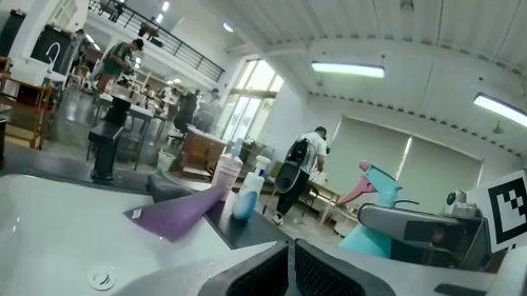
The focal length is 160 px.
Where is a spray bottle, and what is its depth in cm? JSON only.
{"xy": [250, 193], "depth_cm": 37.9}
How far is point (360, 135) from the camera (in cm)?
351.5
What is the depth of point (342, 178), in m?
3.577
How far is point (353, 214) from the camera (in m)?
2.961
